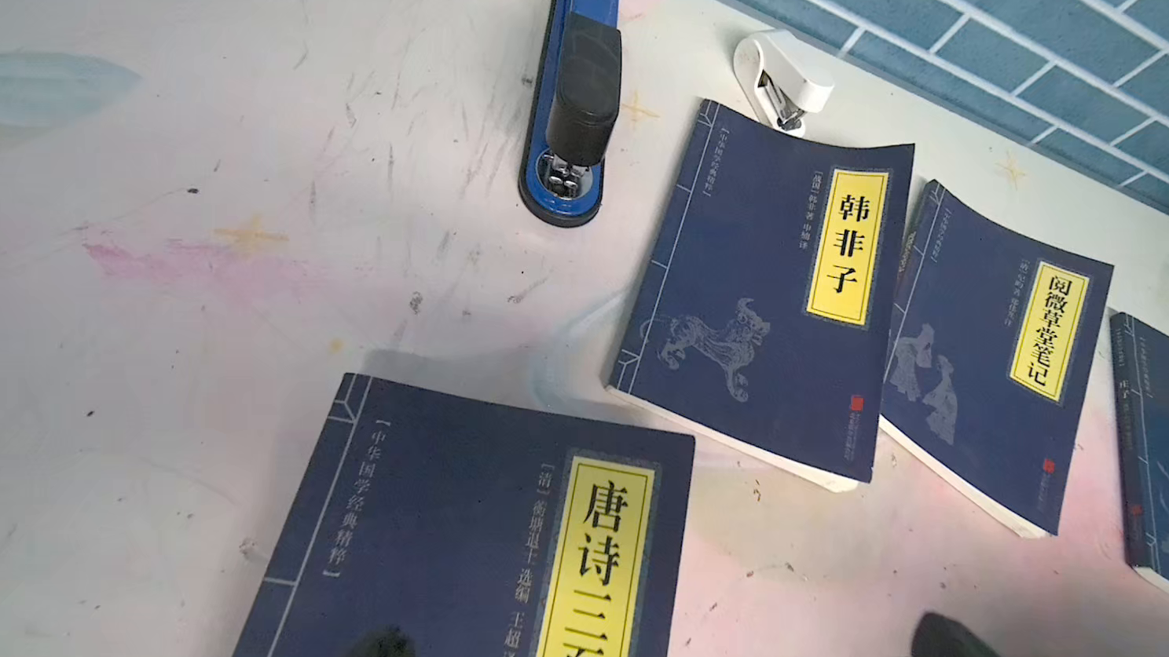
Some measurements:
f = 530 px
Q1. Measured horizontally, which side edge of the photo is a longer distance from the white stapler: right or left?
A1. Left.

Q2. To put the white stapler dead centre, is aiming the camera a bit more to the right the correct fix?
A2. Yes.

